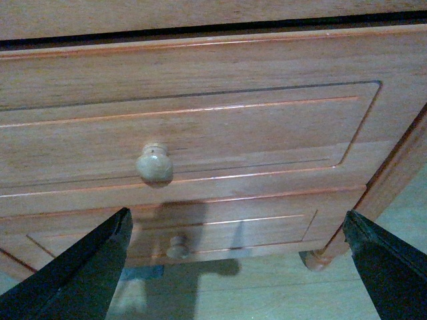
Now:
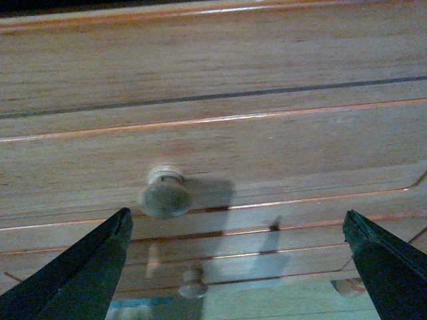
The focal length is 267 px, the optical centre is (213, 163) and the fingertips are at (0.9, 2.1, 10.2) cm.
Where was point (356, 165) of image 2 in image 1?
[292, 146]
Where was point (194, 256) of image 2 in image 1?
[179, 222]
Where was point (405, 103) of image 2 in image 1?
[313, 101]
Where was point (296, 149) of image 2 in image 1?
[245, 132]
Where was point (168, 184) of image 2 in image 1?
[157, 154]
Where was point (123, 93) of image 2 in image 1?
[127, 92]
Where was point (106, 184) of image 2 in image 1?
[113, 156]
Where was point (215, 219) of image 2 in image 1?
[193, 188]
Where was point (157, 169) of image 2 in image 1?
[149, 145]
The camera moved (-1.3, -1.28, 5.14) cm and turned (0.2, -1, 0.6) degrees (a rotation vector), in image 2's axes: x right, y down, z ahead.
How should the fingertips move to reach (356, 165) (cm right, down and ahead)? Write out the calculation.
In image 1: (292, 146)
Lens distortion: small
Corrected for the turn = (292, 146) rotated by (-0.2, 1, -0.6) degrees = (297, 146)
Parallax in x = 297 − 356 = -59 px
Pixels from centre = 297 − 213 = 84 px
Depth = (focal length × move right − pixels from centre × move ahead) / parallax = (267 × (-1.3) − 84 × 5.14) / (-59) = (-347.1 − 431.76) / (-59) = -778.86 / (-59) = 13.2 cm
Right of the camera = (x − centre x) × depth / focal length = (356 − 213) × 13.2 / 267 = 7.1 cm
Down from the camera = (y − centre y) × depth / focal length = (165 − 163) × 13.2 / 267 = 0.1 cm
From the fingertips = (right, down, depth) − fingertips = (7.1, 0.1, 13.2) − (0.9, 2.1, 10.2) = (6.2, -2.0, 3.0) cm
Between the fingers? no
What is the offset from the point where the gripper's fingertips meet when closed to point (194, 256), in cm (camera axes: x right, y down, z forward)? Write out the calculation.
In image 1: (179, 222)
Lens distortion: small
Corrected for the turn = (179, 222) rotated by (-0.2, 1, -0.6) degrees = (184, 223)
Parallax in y = 223 − 256 = -33 px
Pixels from centre = 223 − 163 = 60 px
Depth = (focal length × move down − pixels from centre × move ahead) / parallax = (267 × (-1.28) − 60 × 5.14) / (-33) = (-341.76 − 308.4) / (-33) = -650.16 / (-33) = 19.7 cm
Right of the camera = (x − centre x) × depth / focal length = (194 − 213) × 19.7 / 267 = -1.4 cm
Down from the camera = (y − centre y) × depth / focal length = (256 − 163) × 19.7 / 267 = 6.9 cm
From the fingertips = (right, down, depth) − fingertips = (-1.4, 6.9, 19.7) − (0.9, 2.1, 10.2) = (-2.3, 4.8, 9.5) cm
Between the fingers? no
